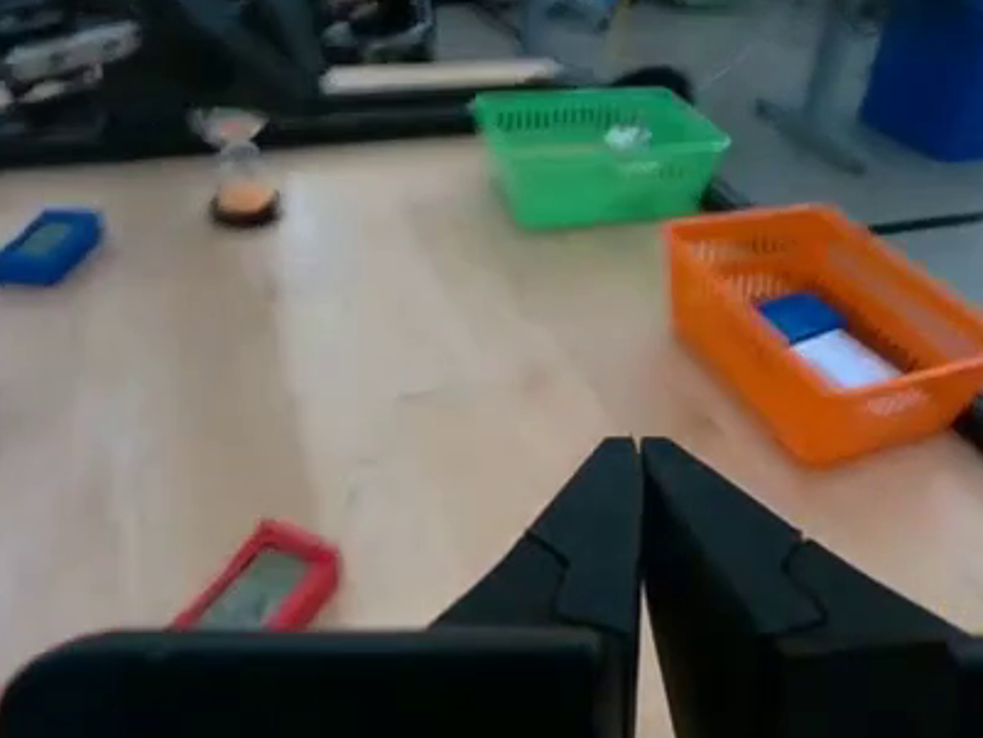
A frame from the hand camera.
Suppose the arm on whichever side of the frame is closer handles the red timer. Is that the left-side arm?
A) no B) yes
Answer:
B
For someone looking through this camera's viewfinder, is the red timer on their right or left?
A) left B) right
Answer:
A
